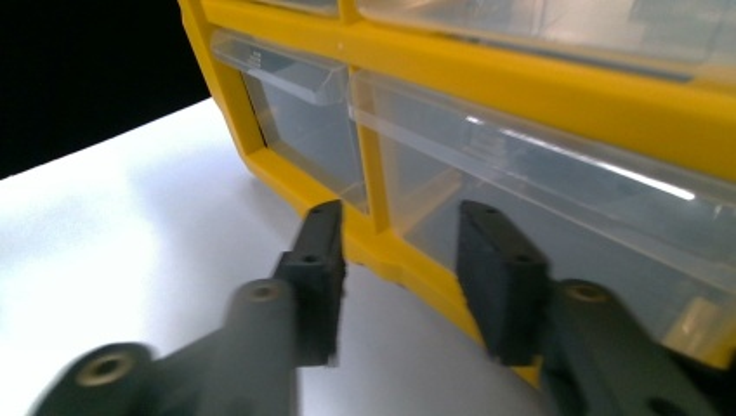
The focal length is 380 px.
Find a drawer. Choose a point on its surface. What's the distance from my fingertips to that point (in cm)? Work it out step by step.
Where the fingertips would meet: at (397, 229), depth: about 11.2 cm
Drawer: at (295, 82), depth: about 14.8 cm
Ahead = object depth - fingertip depth = 14.8 - 11.2 = 3.6 cm
Right of the fingertips: about -3.7 cm
Down from the fingertips: about -5.6 cm
Total distance = sqrt(ahead^2 + right^2 + down^2) = sqrt(3.6^2 + (-3.7)^2 + (-5.6)^2) = 7.6 cm
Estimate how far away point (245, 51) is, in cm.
18.0
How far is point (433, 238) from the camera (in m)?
0.159
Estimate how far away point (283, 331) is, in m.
0.063
